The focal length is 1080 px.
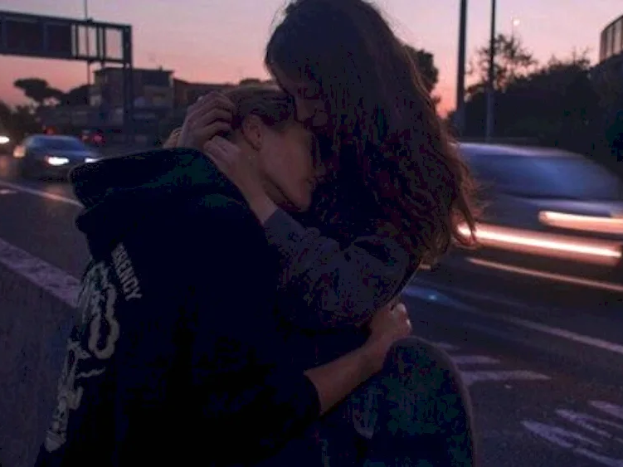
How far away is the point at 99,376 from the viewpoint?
154 centimetres

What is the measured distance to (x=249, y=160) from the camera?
1772 millimetres

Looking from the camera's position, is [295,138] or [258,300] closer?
[258,300]

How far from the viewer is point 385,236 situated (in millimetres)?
1729

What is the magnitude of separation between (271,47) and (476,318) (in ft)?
27.5

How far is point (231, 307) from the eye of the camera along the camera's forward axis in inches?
58.3

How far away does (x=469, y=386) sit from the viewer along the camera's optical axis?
7.06 metres

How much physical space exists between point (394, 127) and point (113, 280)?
533 millimetres

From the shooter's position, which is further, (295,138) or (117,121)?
(117,121)

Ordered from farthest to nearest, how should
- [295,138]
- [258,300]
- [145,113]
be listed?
1. [145,113]
2. [295,138]
3. [258,300]

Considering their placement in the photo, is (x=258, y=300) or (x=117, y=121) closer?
(x=258, y=300)

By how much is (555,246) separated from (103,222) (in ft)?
33.1

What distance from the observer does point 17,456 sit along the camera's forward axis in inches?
139

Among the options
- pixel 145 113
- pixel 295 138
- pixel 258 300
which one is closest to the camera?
pixel 258 300

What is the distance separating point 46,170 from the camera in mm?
31872

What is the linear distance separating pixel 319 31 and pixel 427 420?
0.65 metres

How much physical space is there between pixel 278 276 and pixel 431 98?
1.54 feet

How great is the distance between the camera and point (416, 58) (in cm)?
205

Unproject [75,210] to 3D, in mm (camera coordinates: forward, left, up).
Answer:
(21920, 4819, 474)

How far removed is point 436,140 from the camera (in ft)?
6.02

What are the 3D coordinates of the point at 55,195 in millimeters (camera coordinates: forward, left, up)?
(26373, 6266, 936)

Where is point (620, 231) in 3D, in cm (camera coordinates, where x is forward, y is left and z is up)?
(1113, -319, 2)

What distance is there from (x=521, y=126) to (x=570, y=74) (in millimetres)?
8308
